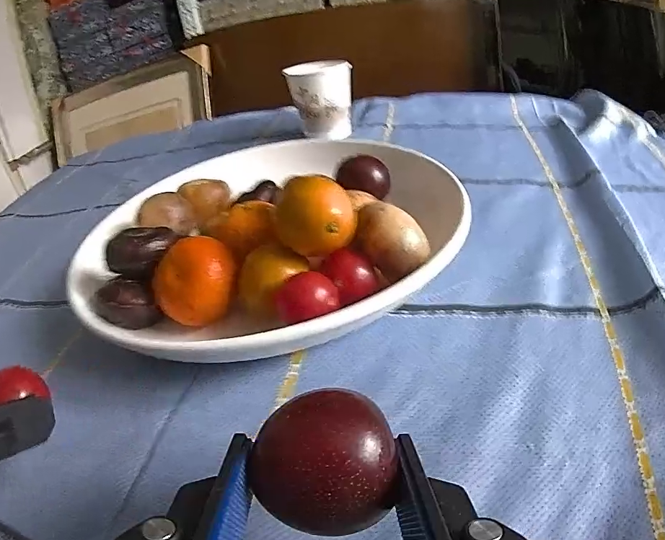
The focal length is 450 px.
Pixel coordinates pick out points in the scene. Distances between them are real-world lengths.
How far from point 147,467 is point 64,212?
41.9 cm

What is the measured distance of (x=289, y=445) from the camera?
100mm

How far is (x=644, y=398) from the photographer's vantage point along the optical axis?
0.517 ft

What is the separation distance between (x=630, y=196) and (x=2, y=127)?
5.638ft

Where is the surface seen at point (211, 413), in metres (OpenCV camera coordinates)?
(-0.056, 0.065, 0.190)

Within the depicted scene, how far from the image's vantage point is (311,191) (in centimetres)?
19.8

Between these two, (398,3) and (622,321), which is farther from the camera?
(398,3)

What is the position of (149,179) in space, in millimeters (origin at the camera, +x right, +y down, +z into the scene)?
(-213, -112, 488)

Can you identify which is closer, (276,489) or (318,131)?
(276,489)

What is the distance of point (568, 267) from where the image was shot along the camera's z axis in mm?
245

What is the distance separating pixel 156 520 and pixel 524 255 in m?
0.250

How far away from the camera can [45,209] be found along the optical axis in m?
0.491

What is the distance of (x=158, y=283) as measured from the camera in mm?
214

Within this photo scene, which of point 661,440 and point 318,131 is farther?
point 318,131

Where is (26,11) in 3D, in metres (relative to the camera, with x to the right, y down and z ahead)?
(-1.122, -1.035, 1.169)

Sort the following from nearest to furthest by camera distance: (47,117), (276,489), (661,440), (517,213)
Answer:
(276,489)
(661,440)
(517,213)
(47,117)

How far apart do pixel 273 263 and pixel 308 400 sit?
10.7cm

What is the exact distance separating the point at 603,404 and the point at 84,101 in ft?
5.553

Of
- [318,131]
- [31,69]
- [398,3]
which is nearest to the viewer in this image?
[318,131]

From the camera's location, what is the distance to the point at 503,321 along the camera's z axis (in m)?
0.215

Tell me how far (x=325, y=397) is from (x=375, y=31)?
4.198ft

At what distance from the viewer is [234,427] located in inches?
7.17

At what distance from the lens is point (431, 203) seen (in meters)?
0.286
